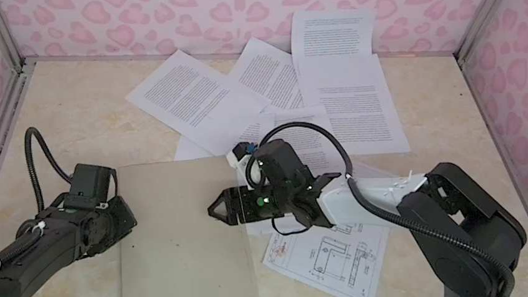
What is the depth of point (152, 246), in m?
0.896
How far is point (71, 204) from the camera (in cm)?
72.3
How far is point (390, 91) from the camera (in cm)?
115.3
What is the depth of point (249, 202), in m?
0.842
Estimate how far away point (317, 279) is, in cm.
86.6
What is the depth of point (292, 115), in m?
1.110
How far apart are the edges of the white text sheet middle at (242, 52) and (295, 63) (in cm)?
14.0
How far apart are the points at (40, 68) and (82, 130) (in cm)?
25.5
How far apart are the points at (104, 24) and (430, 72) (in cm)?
84.3
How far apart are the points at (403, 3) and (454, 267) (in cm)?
78.5
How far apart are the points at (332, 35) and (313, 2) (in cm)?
11.8
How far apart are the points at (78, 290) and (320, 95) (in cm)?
68.6
